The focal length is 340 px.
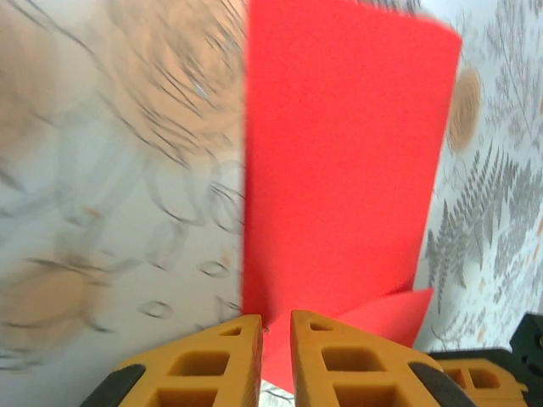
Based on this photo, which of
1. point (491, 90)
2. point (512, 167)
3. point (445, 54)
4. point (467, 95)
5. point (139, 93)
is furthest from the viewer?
point (512, 167)

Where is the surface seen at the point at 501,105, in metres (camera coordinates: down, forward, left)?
(-0.060, 0.201, -0.142)

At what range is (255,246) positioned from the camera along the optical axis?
88 millimetres

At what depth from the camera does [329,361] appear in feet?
0.234

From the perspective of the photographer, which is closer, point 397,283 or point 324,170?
point 324,170

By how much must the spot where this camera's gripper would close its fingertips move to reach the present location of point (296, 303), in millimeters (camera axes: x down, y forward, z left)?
(-4, 9, -7)

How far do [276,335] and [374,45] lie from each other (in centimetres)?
9.5

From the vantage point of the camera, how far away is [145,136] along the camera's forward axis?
63 millimetres

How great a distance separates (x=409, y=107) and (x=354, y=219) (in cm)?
4.9

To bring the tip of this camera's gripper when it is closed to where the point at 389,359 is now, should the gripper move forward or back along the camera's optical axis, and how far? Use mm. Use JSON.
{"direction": "back", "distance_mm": 29}

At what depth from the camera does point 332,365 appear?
0.072 m

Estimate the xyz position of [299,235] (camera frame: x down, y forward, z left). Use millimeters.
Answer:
(9, 99, -9)

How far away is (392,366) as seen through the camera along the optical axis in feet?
0.204

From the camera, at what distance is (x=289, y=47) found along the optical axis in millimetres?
82

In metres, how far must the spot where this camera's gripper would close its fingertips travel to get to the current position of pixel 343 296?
0.037

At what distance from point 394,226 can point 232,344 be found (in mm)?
91

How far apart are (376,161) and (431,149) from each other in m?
0.043

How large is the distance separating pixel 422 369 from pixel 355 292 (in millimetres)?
66

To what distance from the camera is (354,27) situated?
3.79 inches

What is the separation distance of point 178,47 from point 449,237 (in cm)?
17.8

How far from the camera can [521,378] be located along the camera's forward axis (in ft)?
0.471

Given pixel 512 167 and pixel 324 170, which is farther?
pixel 512 167

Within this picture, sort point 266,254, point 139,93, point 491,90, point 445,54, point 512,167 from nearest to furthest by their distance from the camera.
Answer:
point 139,93, point 266,254, point 445,54, point 491,90, point 512,167

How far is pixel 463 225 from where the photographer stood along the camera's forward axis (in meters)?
0.199

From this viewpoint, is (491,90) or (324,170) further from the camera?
(491,90)

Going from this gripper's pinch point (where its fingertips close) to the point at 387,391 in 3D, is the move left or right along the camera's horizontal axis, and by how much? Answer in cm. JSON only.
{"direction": "right", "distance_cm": 1.9}

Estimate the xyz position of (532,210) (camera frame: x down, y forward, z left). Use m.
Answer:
(0.007, 0.337, -0.269)
